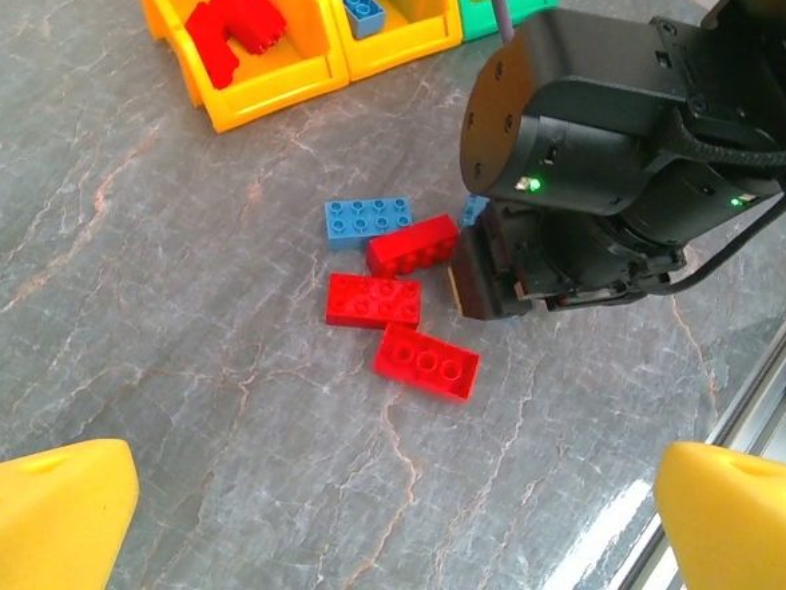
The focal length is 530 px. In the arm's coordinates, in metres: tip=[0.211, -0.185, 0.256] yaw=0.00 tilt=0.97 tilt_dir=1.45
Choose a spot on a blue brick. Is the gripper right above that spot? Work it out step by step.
Blue brick: at (354, 221)
Going straight down, the gripper lands at: (333, 533)
Error right in the image ≈ 0.005 m
Error up in the image ≈ 0.203 m
Image right, in the arm's axes = (cos(yaw), sin(yaw)) = (cos(0.00), sin(0.00)) = (1.000, 0.000)
Image up, in the arm's axes = (-sin(yaw), cos(yaw)) = (0.000, 1.000)
Move = error right × image right + error up × image up = 0.005 × (1.000, 0.000) + 0.203 × (0.000, 1.000) = (0.005, 0.203) m
Goal = tip + move = (0.211, -0.185) + (0.005, 0.203) = (0.216, 0.018) m
Length of the move = √(0.005² + 0.203²) = 0.203 m
Lined up (within 0.02 m)? 0.203 ≥ 0.02, so no
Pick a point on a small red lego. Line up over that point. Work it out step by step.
Small red lego: at (362, 301)
Going straight down, the gripper lands at: (333, 533)
Error right in the image ≈ 0.013 m
Error up in the image ≈ 0.141 m
Image right, in the arm's axes = (cos(yaw), sin(yaw)) = (cos(0.00), sin(0.00)) = (1.000, 0.000)
Image up, in the arm's axes = (-sin(yaw), cos(yaw)) = (0.000, 1.000)
Move = error right × image right + error up × image up = 0.013 × (1.000, 0.000) + 0.141 × (0.000, 1.000) = (0.013, 0.141) m
Goal = tip + move = (0.211, -0.185) + (0.013, 0.141) = (0.224, -0.044) m
Length of the move = √(0.013² + 0.141²) = 0.142 m
Already lined up (within 0.02 m)? 0.142 ≥ 0.02, so no
